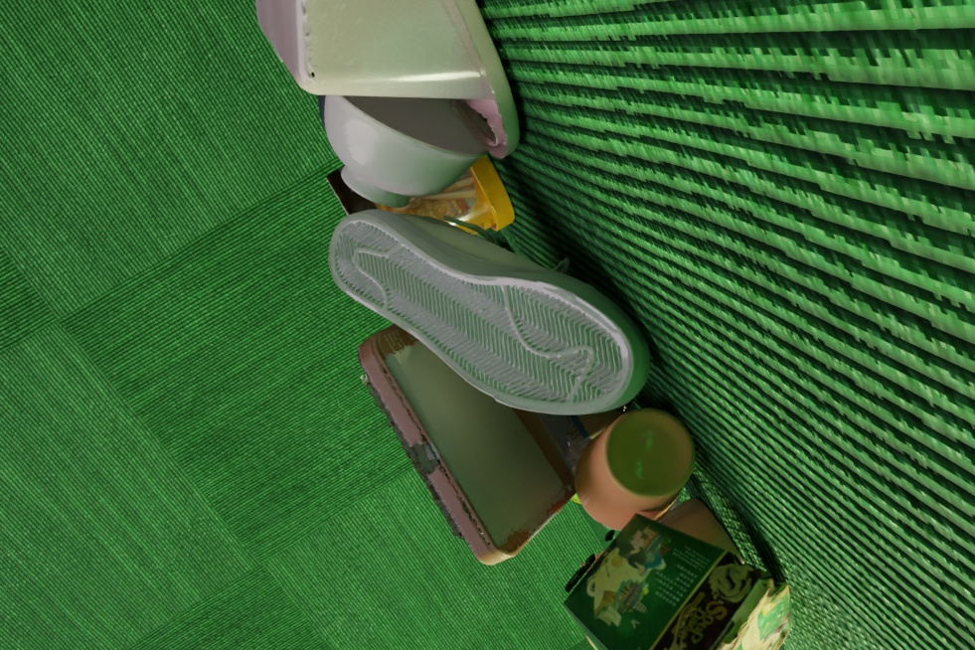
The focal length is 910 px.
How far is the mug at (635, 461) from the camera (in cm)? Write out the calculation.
Edges: (680, 421), (588, 514)
True span across the view ≈ 9.0 cm
Span in the image = sqrt((680 - 588)^2 + (514 - 421)^2) = 131 px
Distance = focal length * true span / span in the image = 910 * 9.0 / 131 = 62.5 cm
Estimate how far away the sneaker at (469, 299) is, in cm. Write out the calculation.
Edges: (329, 249), (645, 384)
True span across the view ≈ 22.8 cm
Span in the image = sqrt((645 - 329)^2 + (384 - 249)^2) = 344 px
Distance = focal length * true span / span in the image = 910 * 22.8 / 344 = 60.3 cm
